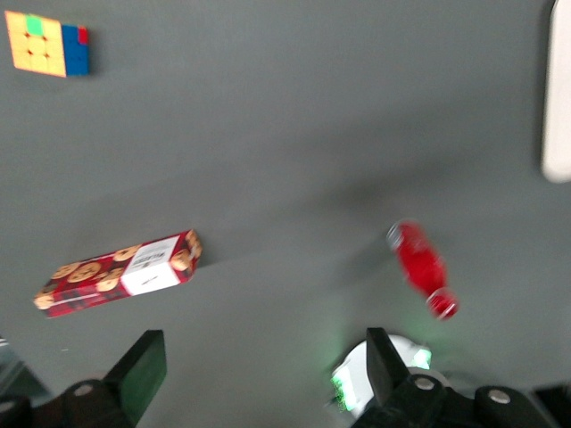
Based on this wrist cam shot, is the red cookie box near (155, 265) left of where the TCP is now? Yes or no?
Yes.

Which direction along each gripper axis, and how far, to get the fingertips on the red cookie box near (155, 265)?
Left 17.2 cm, down 6.6 cm, forward 31.5 cm.

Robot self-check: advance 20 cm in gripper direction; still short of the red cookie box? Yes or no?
Yes.

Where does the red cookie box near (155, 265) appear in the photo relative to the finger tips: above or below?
Above.

